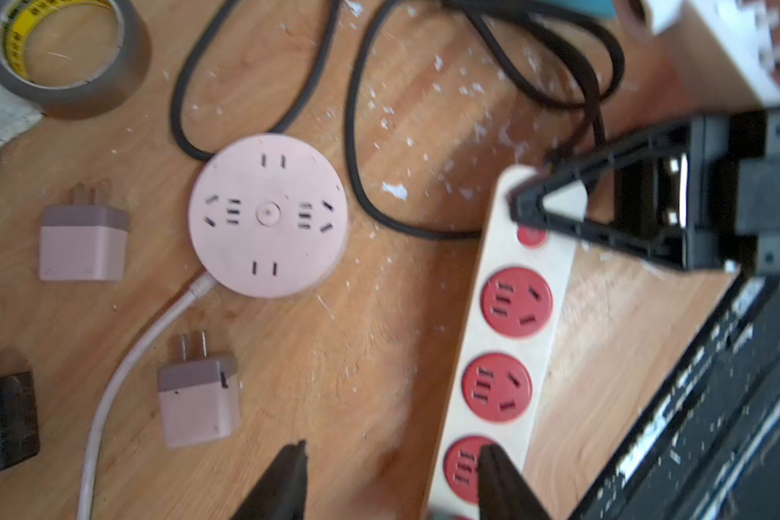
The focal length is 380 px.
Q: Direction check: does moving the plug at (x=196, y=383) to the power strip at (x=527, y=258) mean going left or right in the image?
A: Right.
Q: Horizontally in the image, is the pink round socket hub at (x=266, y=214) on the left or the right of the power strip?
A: Left.
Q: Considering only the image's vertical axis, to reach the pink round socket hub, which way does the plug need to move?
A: Up.
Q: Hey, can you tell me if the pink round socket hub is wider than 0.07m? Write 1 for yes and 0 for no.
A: 1
